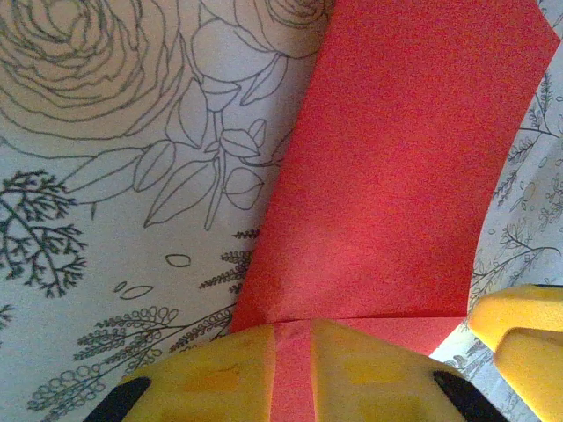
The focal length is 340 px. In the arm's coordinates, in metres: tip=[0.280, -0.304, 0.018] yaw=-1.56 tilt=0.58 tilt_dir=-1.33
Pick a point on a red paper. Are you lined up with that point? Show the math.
Red paper: at (387, 176)
Going straight down, the gripper lands at: (289, 334)
Offset right in the picture: about 0.030 m
Offset up in the picture: about 0.042 m
Picture right, in the arm's axes = (cos(yaw), sin(yaw)) = (cos(-1.56), sin(-1.56)) = (0.011, -1.000)
Picture up, in the arm's axes = (-sin(yaw), cos(yaw)) = (1.000, 0.011)
Move = offset right * picture right + offset up * picture up = 0.030 * (0.011, -1.000) + 0.042 * (1.000, 0.011) = (0.042, -0.030) m
Target = tip + move = (0.280, -0.304) + (0.042, -0.030) = (0.322, -0.334) m
Length of the move = sqrt(0.042^2 + (-0.030)^2) = 0.052 m
Lined up (within 0.02 m)? 0.052 >= 0.02, so no
